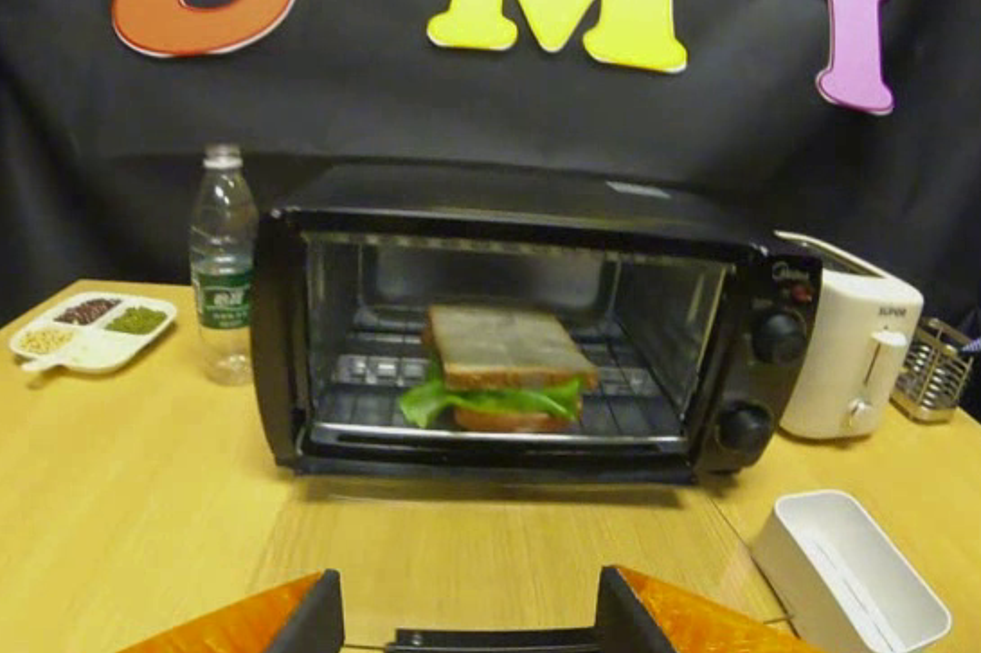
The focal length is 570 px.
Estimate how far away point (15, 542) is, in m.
0.239
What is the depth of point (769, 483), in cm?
37.7
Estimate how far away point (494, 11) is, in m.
0.599
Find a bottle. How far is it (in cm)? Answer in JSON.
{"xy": [222, 240], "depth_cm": 40.6}
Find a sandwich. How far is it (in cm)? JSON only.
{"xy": [510, 371], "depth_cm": 34.7}
